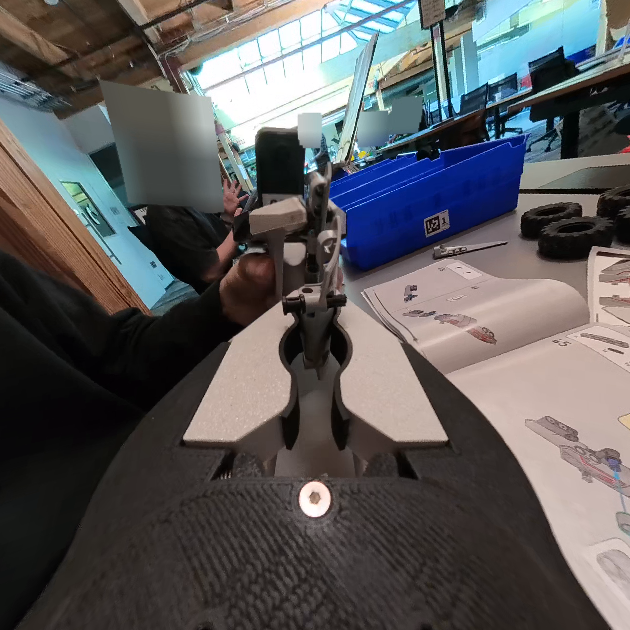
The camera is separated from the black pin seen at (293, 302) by 0.104 m.
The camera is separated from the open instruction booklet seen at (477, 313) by 0.215 m.
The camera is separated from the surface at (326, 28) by 4.749 m.
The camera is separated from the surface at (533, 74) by 3.185 m.
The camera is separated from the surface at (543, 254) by 0.288 m.
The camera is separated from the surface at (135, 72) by 3.802 m.
